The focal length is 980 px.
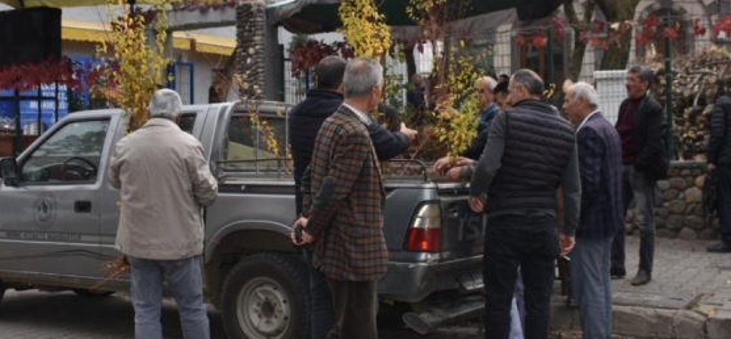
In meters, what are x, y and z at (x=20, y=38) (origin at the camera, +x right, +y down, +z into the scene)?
(-5.63, -2.13, 16.30)

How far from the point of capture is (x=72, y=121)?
7.88 m

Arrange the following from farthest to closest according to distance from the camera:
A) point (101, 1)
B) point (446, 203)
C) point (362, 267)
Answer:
point (101, 1) → point (446, 203) → point (362, 267)

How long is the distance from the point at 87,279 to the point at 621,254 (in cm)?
457

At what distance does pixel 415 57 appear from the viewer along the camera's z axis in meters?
13.4

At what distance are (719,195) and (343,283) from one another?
6243 mm

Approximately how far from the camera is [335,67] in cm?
569

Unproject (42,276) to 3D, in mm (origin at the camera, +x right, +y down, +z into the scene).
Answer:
(-2489, 825, 7729)

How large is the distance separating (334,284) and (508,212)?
119 cm

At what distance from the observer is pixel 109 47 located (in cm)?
888

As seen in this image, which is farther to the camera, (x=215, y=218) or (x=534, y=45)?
(x=534, y=45)

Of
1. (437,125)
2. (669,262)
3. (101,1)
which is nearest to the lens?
(437,125)

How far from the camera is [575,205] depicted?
5.97m

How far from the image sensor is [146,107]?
7.39 meters

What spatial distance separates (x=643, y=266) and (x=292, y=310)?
3.56m

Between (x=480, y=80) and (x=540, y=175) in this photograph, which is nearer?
(x=540, y=175)

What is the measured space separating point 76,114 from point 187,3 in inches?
410

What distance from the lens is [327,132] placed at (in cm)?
510

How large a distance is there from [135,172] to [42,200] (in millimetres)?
2064

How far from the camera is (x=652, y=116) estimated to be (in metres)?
8.51

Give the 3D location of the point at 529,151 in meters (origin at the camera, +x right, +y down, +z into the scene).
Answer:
(0.96, -0.10, 5.71)

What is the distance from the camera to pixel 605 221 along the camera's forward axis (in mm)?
6527

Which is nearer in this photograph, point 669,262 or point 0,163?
point 0,163
